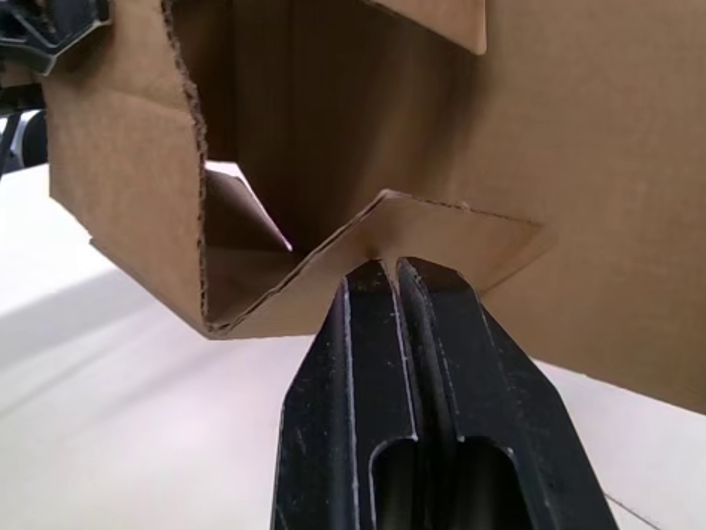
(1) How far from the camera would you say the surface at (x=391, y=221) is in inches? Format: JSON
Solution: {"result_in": 3.6}
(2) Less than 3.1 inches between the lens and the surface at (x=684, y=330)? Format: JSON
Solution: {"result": false}
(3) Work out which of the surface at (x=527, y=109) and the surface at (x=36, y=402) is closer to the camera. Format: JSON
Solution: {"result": "surface at (x=527, y=109)"}
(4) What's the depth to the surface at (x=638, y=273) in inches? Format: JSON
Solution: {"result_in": 4.2}
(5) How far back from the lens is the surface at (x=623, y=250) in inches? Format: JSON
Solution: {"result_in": 4.2}
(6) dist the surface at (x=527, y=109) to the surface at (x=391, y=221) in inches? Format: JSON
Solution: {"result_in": 1.5}
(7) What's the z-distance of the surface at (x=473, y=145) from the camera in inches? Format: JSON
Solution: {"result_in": 4.6}
